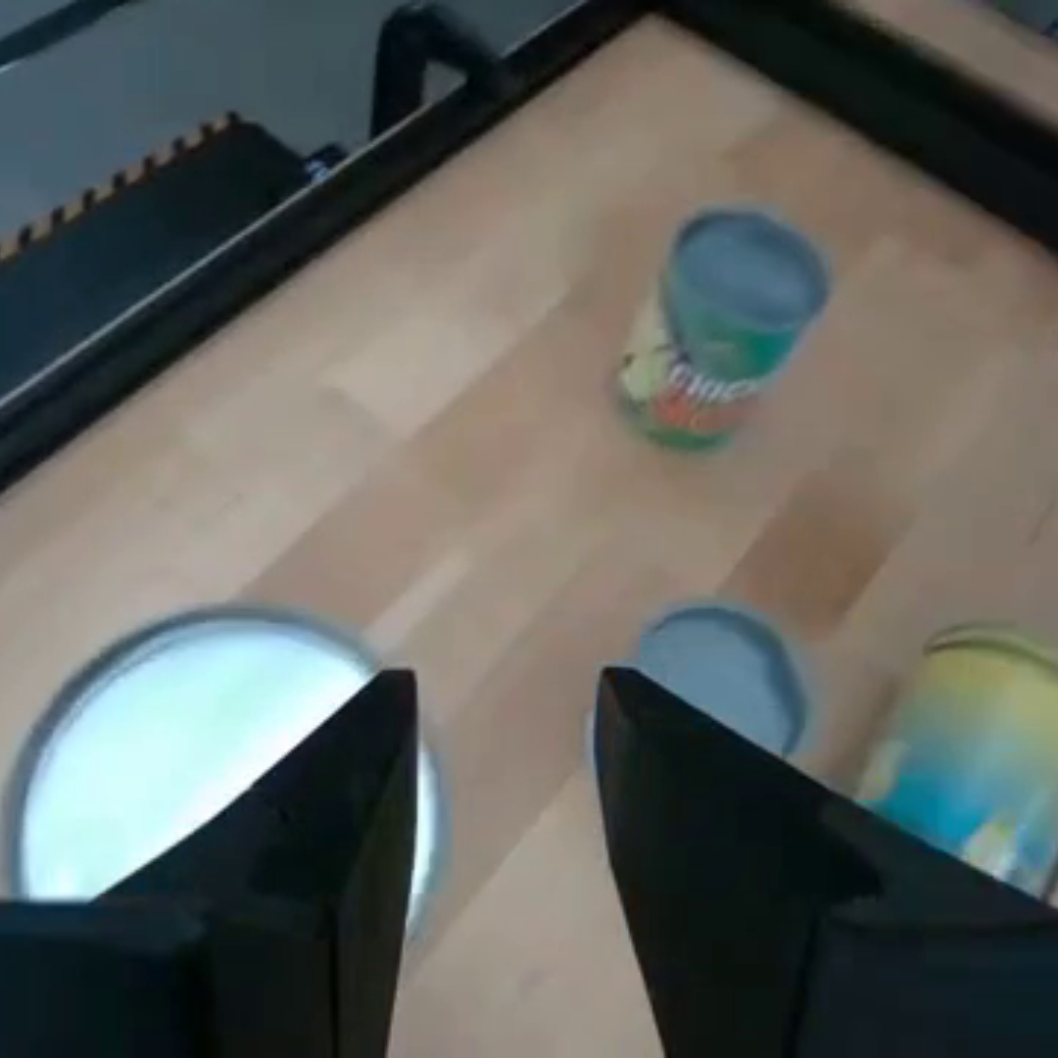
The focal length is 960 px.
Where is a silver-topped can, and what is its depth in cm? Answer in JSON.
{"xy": [742, 292], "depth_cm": 37.4}
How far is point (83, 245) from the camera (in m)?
1.645
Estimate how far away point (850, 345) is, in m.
0.477
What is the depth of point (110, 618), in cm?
36.8
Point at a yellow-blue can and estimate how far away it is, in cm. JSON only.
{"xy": [1009, 724], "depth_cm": 31.6}
